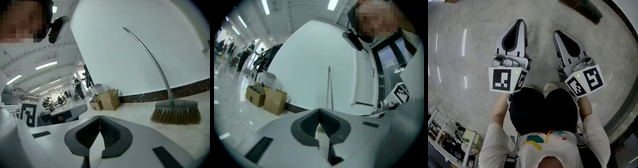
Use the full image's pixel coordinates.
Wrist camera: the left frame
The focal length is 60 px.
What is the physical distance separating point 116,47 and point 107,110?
752 mm

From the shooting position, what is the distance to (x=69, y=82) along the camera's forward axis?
4.387 m

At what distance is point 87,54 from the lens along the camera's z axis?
3.306ft

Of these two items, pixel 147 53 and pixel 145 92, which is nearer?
pixel 147 53

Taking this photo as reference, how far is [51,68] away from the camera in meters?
2.866

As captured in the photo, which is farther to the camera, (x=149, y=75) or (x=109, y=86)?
(x=109, y=86)

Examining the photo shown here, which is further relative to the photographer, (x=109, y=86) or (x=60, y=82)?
(x=60, y=82)

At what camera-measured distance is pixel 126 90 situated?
2.145 ft

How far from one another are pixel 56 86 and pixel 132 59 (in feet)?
17.620

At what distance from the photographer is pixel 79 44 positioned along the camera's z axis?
3.596 feet

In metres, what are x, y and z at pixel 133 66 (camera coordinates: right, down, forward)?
(0.280, -0.170, 0.506)

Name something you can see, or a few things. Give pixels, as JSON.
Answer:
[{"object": "dark baseboard", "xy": [190, 89]}]

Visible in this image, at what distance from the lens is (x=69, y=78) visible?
14.474ft

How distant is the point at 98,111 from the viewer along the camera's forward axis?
74.4 cm

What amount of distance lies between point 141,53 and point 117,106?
23.33 inches

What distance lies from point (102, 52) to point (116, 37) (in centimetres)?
26.6

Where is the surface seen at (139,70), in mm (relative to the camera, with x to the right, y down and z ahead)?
(321, -133, 476)

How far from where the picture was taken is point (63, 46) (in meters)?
2.031
